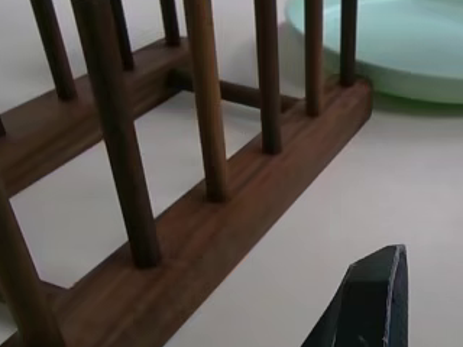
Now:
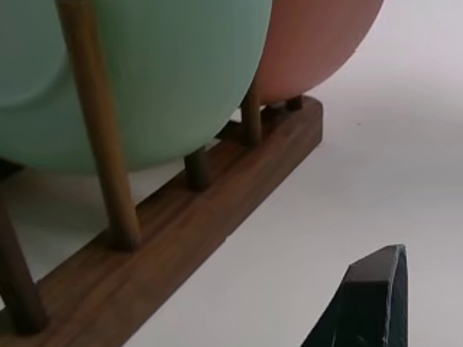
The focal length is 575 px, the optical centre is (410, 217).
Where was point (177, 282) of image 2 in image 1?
[263, 235]
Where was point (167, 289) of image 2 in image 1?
[255, 240]
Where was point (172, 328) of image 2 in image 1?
[262, 273]
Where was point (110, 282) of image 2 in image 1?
[210, 227]
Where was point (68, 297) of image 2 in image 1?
[175, 237]
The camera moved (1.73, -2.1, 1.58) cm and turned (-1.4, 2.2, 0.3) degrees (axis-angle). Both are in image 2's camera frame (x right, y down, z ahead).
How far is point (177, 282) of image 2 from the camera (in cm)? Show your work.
Match in image 1: (263, 235)
Lens distortion: small
Corrected for the turn = (263, 235) rotated by (1.4, -2.2, -0.3) degrees = (239, 222)
Parallax in x = 239 − 177 = 62 px
Pixels from centre = 239 − 410 = -171 px
Depth = (focal length × move right − pixels from centre × move ahead) ÷ parallax = (575 × 1.73 − (-171) × 1.58) ÷ 62 = (994.75 − (-270.18)) ÷ 62 = 1264.93 ÷ 62 = 20.4 cm
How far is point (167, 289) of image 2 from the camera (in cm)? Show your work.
Match in image 1: (255, 240)
Lens distortion: small
Corrected for the turn = (255, 240) rotated by (1.4, -2.2, -0.3) degrees = (231, 227)
Parallax in x = 231 − 167 = 64 px
Pixels from centre = 231 − 410 = -179 px
Depth = (focal length × move right − pixels from centre × move ahead) ÷ parallax = (575 × 1.73 − (-179) × 1.58) ÷ 64 = (994.75 − (-282.82)) ÷ 64 = 1277.57 ÷ 64 = 20.0 cm
